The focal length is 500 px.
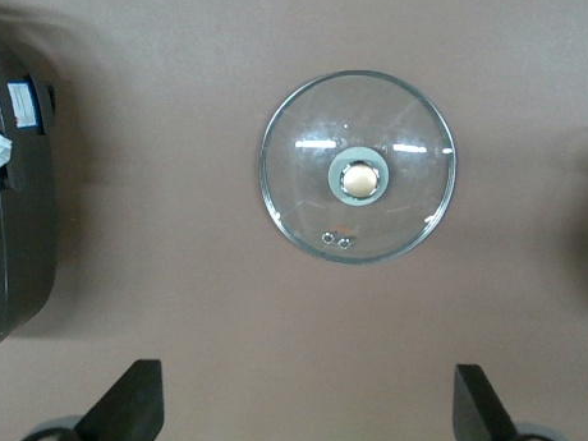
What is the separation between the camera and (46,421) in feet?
2.369

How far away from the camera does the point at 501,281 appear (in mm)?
632

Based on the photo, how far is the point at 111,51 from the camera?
592 mm

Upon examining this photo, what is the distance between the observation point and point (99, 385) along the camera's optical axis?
70.3 cm

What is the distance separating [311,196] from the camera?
0.619 meters

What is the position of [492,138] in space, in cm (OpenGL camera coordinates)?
(24.5, 10.1, -58.8)

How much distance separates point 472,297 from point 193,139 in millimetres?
410

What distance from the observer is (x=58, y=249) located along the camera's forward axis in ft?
2.151

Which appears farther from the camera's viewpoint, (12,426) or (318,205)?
(12,426)

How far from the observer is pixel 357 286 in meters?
0.646

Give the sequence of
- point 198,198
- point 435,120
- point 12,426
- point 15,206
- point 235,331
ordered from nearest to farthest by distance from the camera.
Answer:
point 15,206 → point 435,120 → point 198,198 → point 235,331 → point 12,426

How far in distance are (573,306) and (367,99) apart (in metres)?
0.390

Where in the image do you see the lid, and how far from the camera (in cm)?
[358, 165], 55.4 cm

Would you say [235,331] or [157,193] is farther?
[235,331]

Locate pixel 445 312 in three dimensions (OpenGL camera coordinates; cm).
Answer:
(20.2, -12.2, -64.7)

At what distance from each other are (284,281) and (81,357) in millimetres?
294

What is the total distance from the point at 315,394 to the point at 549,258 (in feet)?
1.191

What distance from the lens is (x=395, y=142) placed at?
0.596 m
